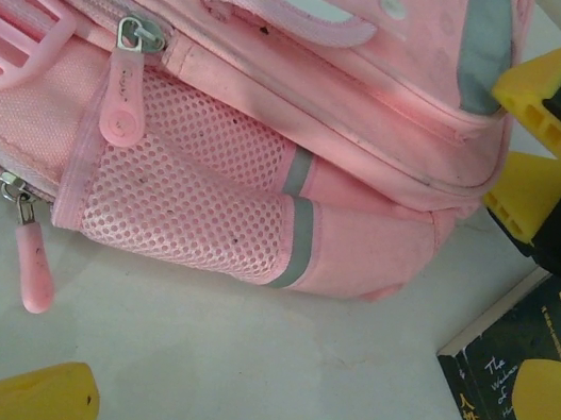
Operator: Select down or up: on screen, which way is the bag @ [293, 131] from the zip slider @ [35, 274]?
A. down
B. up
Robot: B
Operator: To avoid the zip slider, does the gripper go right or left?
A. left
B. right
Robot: B
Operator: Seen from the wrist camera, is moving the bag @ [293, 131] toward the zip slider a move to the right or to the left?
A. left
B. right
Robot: A
